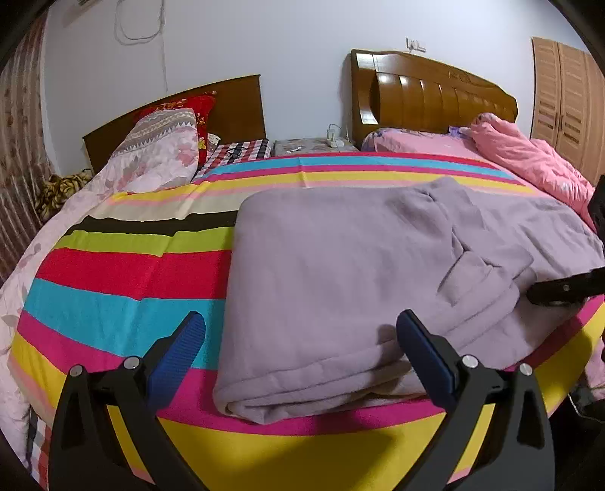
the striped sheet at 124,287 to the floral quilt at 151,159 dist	40 inches
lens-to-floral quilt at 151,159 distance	36 inches
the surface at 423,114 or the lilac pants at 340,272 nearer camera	the lilac pants at 340,272
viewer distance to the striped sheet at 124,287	8 inches
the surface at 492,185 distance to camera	15 inches
